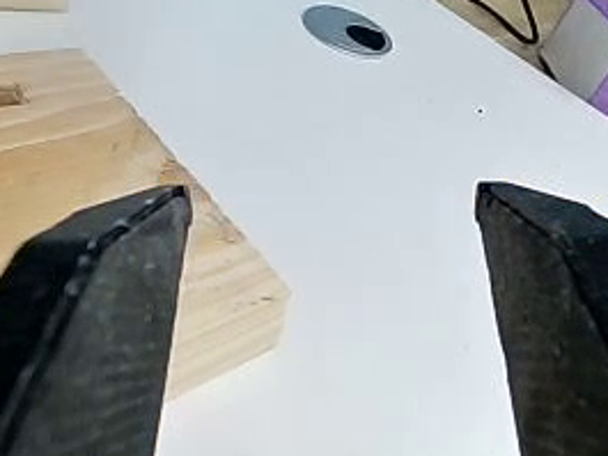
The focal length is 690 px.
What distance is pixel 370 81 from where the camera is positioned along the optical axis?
1.280 ft

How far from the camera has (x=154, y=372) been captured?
89 millimetres

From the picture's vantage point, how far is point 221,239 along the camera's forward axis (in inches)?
8.52

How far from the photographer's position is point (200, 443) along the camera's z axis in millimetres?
196

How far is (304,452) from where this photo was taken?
0.669ft

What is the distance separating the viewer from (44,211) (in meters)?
0.203

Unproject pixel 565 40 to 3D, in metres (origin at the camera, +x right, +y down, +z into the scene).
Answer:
(0.201, -0.145, 0.521)

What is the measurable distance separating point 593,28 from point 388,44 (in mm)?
167

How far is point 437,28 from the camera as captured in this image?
1.559ft

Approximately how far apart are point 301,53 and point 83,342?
34.0 centimetres

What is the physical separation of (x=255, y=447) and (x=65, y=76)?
0.147 meters

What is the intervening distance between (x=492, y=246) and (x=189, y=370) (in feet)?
0.413

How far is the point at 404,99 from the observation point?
0.387m

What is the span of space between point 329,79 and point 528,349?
313 millimetres

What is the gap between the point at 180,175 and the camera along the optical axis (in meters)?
0.234

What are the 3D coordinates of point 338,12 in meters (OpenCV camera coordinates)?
(0.023, -0.142, 0.447)

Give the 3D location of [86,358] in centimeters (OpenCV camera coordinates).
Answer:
(-2.1, 1.2, 6.7)
